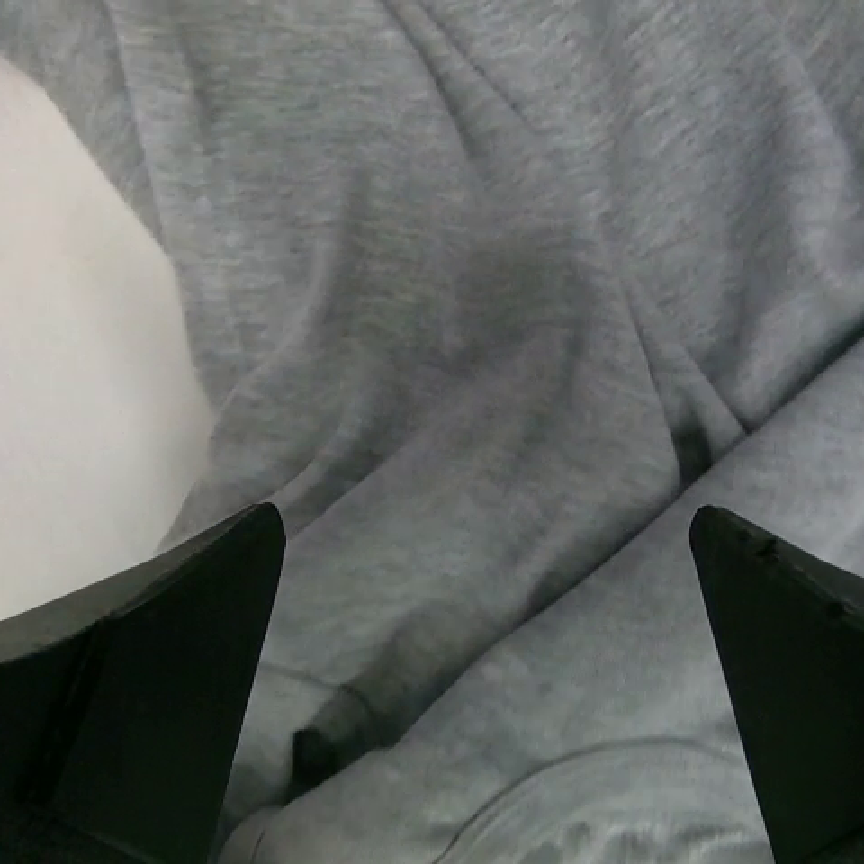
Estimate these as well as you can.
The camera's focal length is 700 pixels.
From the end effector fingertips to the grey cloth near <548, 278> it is 0.06 metres.
